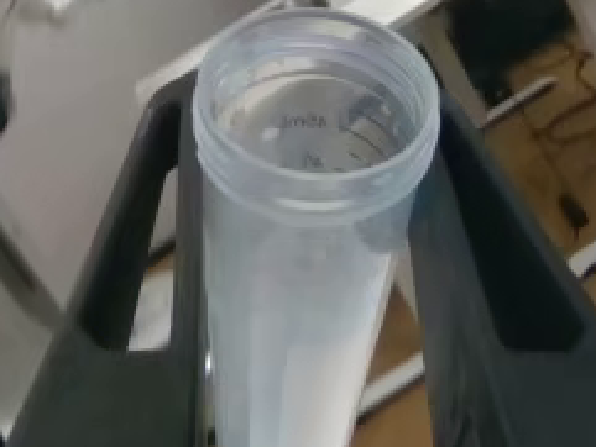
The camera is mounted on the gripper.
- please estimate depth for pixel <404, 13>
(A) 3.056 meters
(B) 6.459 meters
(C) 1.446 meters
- C
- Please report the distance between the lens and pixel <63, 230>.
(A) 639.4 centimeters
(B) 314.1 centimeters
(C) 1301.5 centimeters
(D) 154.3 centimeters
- B
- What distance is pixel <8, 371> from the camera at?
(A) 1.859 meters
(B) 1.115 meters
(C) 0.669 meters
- A
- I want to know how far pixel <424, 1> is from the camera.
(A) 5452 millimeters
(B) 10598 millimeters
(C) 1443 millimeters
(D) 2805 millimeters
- C
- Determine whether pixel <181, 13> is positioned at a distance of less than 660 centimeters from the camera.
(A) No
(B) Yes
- B
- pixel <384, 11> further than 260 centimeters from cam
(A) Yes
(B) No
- B
